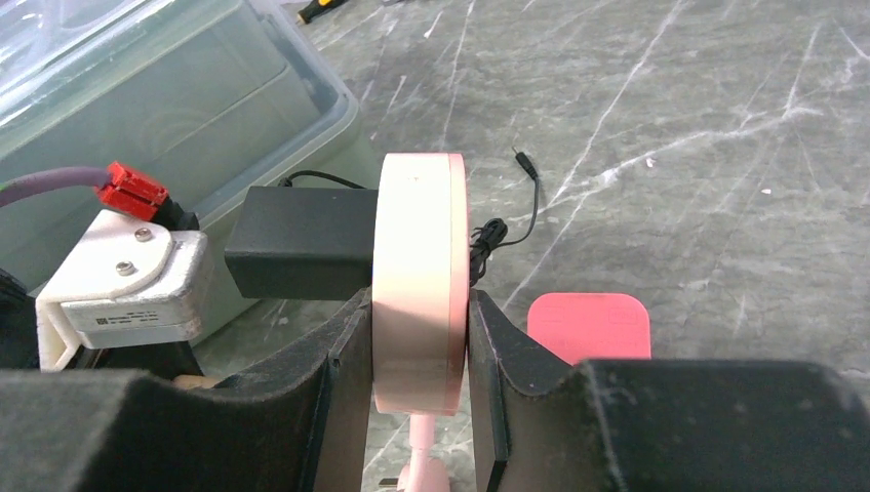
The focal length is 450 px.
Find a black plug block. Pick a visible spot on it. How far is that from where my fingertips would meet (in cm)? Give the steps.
Where the fingertips would meet: pixel (425, 299), depth: about 14.9 cm
Black plug block: pixel (300, 246), depth: about 14.0 cm
Forward = object depth - fingertip depth = 14.0 - 14.9 = -0.9 cm
Right of the fingertips: about -3.9 cm
Down from the fingertips: about -1.8 cm
Total distance = sqrt(forward^2 + right^2 + down^2) = sqrt((-0.9)^2 + (-3.9)^2 + (-1.8)^2) = 4.4 cm
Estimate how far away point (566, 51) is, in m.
0.42
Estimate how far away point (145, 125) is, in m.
0.26
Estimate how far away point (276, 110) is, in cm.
28.7
